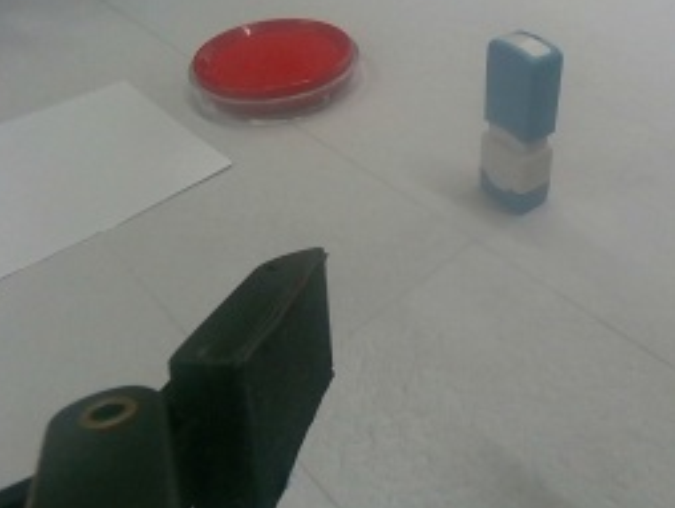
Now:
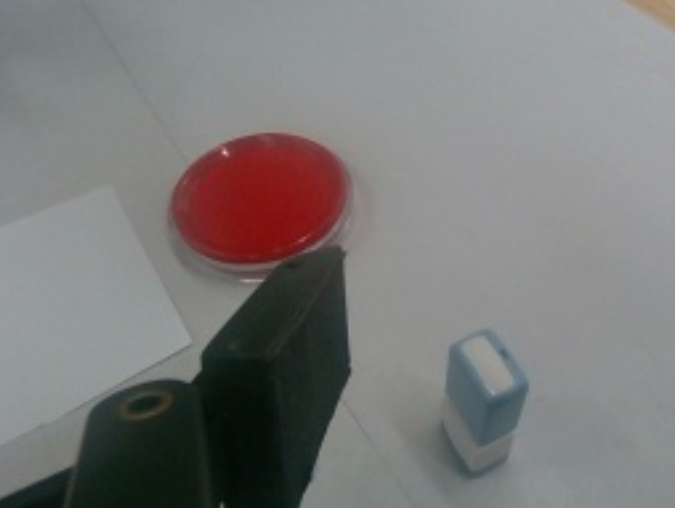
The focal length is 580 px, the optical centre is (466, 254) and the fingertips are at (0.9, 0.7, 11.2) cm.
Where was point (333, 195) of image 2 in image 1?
[344, 52]
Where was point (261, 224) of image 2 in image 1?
[281, 73]
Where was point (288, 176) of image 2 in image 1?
[299, 44]
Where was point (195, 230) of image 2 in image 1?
[217, 82]
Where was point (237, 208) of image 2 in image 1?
[256, 66]
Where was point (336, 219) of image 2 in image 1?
[348, 71]
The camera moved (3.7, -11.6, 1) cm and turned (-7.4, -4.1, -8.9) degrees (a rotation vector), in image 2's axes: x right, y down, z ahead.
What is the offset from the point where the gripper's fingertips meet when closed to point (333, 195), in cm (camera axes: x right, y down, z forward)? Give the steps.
In image 1: (344, 52)
Lens distortion: small
With the camera's turn undone = (344, 52) rotated by (7.4, 4.1, 8.9) degrees = (421, -48)
Parallax in y = -48 − 195 = -243 px
Pixels from centre = -48 − 254 = -302 px
Depth = (focal length × move down − pixels from centre × move ahead) ÷ parallax = (580 × (-11.6) − (-302) × 1) ÷ (-243) = (-6728 − (-302)) ÷ (-243) = -6426 ÷ (-243) = 26.4 cm
Right of the camera = (x − centre x) × depth ÷ focal length = (333 − 466) × 26.4 ÷ 580 = -6.1 cm
Down from the camera = (y − centre y) × depth ÷ focal length = (195 − 254) × 26.4 ÷ 580 = -2.7 cm
Offset = (right, down, depth) − fingertips = (-6.1, -2.7, 26.4) − (0.9, 0.7, 11.2) = (-7.0, -3.4, 15.2) cm
Between the fingers? no
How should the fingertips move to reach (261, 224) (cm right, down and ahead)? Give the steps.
In image 1: (281, 73)
Lens distortion: small
With the camera's turn undone = (281, 73) rotated by (7.4, 4.1, 8.9) degrees = (354, -33)
Parallax in y = -33 − 224 = -257 px
Pixels from centre = -33 − 254 = -287 px
Depth = (focal length × move down − pixels from centre × move ahead) ÷ parallax = (580 × (-11.6) − (-287) × 1) ÷ (-257) = (-6728 − (-287)) ÷ (-257) = -6441 ÷ (-257) = 25.1 cm
Right of the camera = (x − centre x) × depth ÷ focal length = (261 − 466) × 25.1 ÷ 580 = -8.9 cm
Down from the camera = (y − centre y) × depth ÷ focal length = (224 − 254) × 25.1 ÷ 580 = -1.3 cm
Offset = (right, down, depth) − fingertips = (-8.9, -1.3, 25.1) − (0.9, 0.7, 11.2) = (-9.8, -2.0, 13.9) cm
Between the fingers? no
